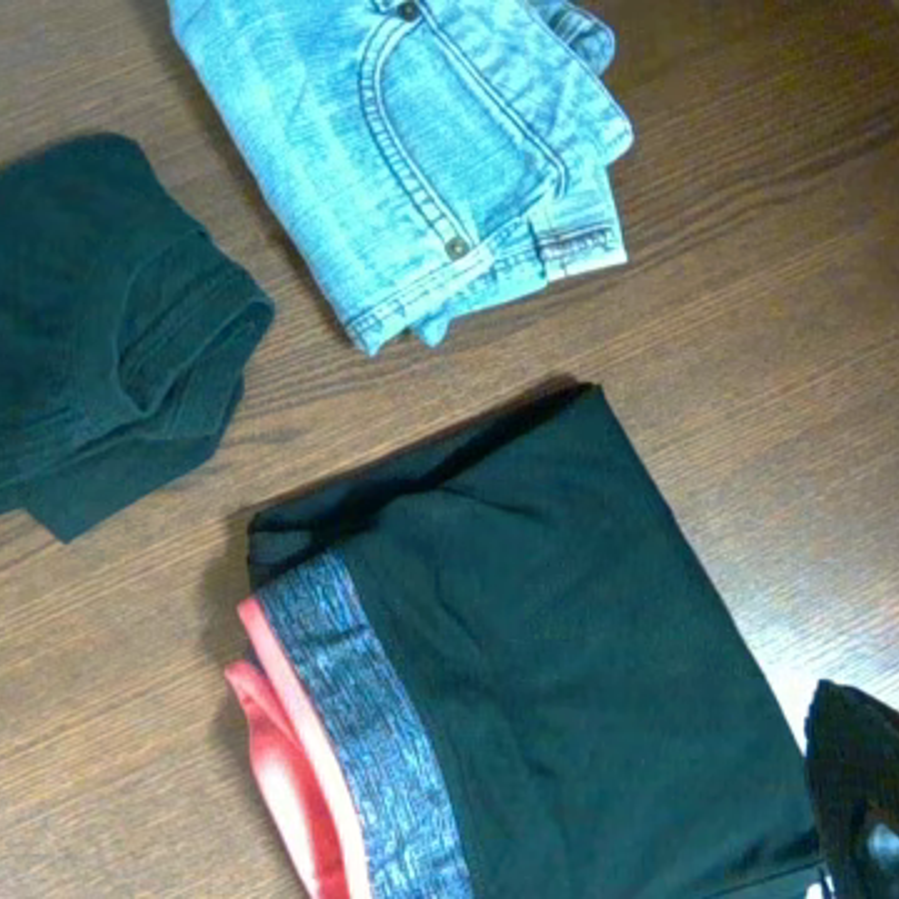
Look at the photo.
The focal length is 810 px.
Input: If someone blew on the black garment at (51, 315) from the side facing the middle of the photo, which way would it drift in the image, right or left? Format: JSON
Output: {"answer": "left"}
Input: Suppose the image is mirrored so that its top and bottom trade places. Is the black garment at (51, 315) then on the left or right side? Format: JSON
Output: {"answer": "left"}
